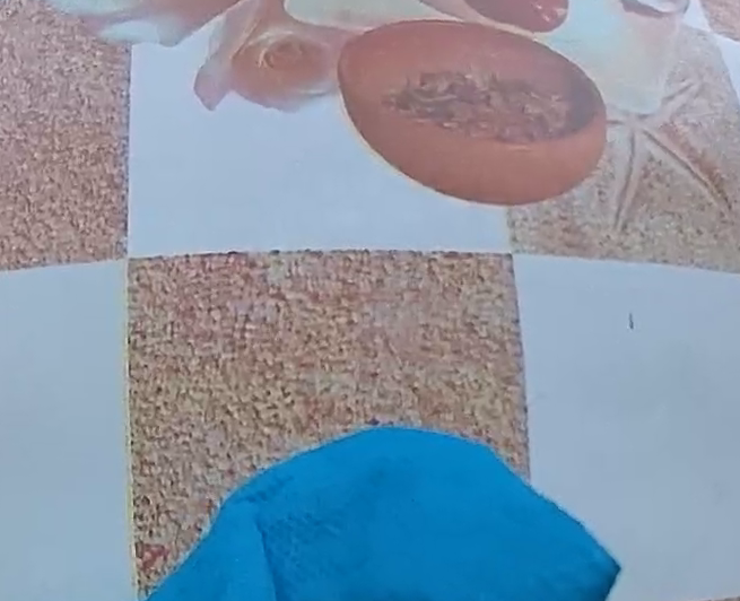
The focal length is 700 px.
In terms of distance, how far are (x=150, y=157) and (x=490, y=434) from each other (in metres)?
0.082

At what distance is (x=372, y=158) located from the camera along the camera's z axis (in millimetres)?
135

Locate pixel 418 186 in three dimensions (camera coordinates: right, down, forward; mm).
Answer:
(10, -23, 136)

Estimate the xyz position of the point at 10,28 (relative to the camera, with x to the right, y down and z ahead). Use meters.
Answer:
(-0.073, -0.065, 0.131)

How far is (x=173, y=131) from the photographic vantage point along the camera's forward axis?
13.1cm

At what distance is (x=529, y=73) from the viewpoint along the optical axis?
5.80 inches

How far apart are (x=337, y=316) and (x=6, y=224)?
0.215 ft

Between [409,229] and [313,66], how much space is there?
0.040 metres

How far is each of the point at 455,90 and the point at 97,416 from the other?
97mm

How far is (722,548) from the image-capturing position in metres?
0.130

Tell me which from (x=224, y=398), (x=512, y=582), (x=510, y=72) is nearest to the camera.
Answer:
(x=512, y=582)

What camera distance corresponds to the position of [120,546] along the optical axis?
0.110 m

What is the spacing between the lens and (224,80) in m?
0.135

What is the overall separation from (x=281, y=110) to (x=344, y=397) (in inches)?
2.29

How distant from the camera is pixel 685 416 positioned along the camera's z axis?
135 mm

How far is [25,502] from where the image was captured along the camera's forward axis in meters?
0.109

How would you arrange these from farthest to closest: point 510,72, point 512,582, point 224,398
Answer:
point 510,72 → point 224,398 → point 512,582

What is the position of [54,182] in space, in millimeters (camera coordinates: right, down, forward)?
(-59, -26, 124)

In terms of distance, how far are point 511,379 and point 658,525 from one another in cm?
4.3

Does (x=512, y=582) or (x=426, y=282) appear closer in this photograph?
(x=512, y=582)

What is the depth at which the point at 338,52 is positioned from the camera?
0.461ft

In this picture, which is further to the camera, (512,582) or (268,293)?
(268,293)

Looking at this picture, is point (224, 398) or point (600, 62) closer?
point (224, 398)
